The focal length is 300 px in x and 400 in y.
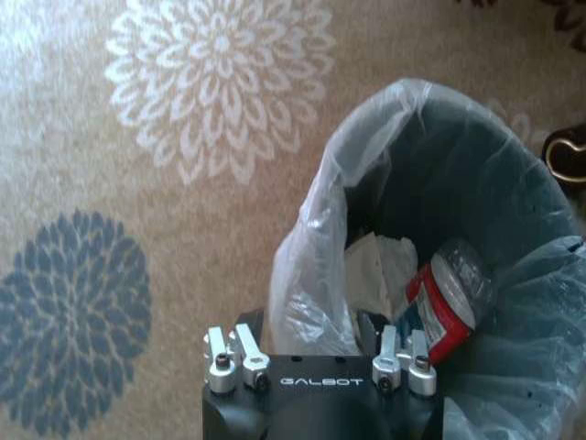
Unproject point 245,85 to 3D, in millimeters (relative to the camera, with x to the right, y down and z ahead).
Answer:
(-110, -218, 630)

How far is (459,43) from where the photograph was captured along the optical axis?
2.090 feet

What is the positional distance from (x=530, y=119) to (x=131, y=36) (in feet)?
2.766

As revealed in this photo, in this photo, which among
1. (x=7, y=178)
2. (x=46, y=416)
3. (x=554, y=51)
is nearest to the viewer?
(x=46, y=416)

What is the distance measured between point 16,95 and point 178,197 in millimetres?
381

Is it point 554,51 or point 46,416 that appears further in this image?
point 554,51

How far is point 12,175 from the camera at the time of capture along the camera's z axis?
57.2cm

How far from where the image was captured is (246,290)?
54.9 cm

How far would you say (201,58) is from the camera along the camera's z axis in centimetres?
63.8

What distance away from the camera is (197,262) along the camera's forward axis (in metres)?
0.555

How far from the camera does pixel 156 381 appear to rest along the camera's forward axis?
510 mm

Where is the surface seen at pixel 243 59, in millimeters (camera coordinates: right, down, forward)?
(-118, -266, 644)

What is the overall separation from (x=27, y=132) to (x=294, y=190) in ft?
1.777

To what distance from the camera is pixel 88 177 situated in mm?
579

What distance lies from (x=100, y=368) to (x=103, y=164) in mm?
289

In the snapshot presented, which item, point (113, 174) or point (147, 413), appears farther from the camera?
point (113, 174)

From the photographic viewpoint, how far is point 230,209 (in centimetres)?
57.6

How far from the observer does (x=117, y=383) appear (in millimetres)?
506

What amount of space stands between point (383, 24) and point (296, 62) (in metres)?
0.203

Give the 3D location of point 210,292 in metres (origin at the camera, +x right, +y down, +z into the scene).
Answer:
(-0.160, 0.096, 0.546)

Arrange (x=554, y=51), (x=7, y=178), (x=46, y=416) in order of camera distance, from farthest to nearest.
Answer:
(x=554, y=51), (x=7, y=178), (x=46, y=416)

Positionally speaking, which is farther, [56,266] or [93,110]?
[93,110]

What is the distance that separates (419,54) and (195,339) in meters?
0.622
